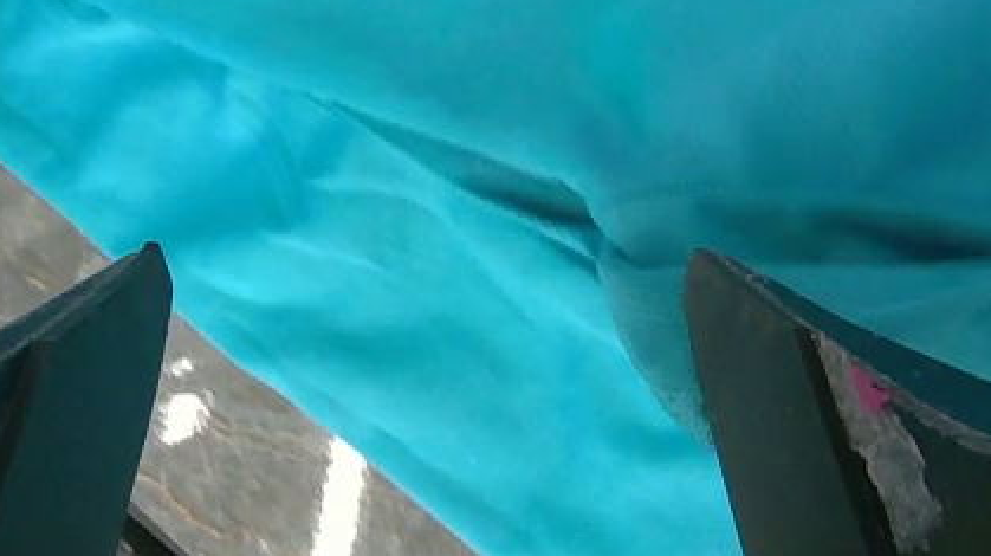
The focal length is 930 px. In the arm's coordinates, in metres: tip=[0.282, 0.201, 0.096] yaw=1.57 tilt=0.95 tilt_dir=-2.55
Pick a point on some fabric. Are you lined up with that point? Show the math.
Fabric: at (438, 10)
Spot straight below the gripper: (593, 216)
Error right in the image ≈ -0.053 m
Error up in the image ≈ 0.043 m
Image right, in the arm's axes = (cos(yaw), sin(yaw)) = (cos(1.57), sin(1.57)) = (0.001, 1.000)
Image up, in the arm's axes = (-sin(yaw), cos(yaw)) = (-1.000, 0.001)
Move = error right × image right + error up × image up = -0.053 × (0.001, 1.000) + 0.043 × (-1.000, 0.001) = (-0.043, -0.053) m
Target = tip + move = (0.282, 0.201) + (-0.043, -0.053) = (0.239, 0.148) m
Length of the move = √((-0.043)² + (-0.053)²) = 0.068 m
Lined up (within 0.02 m)? 0.068 ≥ 0.02, so no
